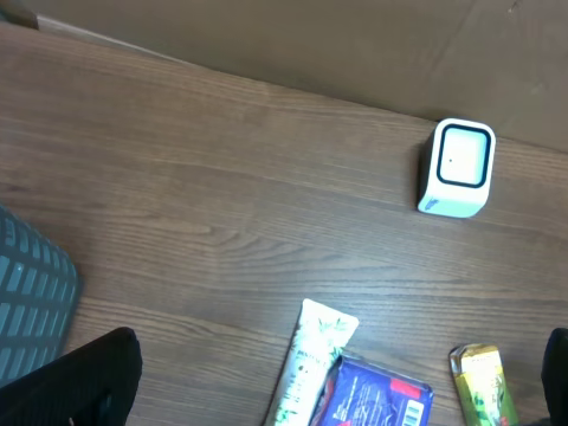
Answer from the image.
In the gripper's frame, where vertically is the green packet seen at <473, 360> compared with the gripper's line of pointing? Down by 298 millimetres
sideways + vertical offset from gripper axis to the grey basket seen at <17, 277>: Left by 279 millimetres and down by 125 millimetres
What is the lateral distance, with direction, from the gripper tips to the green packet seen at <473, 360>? Right by 171 millimetres
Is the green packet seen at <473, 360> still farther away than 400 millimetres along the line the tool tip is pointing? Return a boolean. False
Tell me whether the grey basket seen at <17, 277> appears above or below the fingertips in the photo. Above
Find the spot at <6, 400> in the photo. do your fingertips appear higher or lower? Higher
